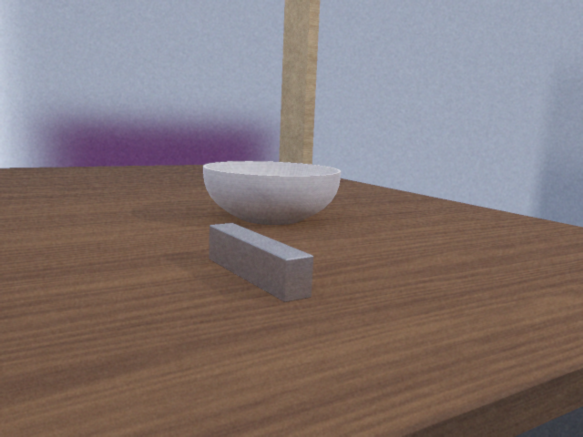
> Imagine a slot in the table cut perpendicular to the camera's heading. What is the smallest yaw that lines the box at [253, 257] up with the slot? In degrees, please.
56
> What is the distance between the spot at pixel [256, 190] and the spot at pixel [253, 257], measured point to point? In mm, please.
190
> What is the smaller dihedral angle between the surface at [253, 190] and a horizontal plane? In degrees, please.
79
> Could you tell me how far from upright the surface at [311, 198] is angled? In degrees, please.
21
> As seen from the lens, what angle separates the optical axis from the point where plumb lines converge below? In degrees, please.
79
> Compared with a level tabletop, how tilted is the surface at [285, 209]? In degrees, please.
49
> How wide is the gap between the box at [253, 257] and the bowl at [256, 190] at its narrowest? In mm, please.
109
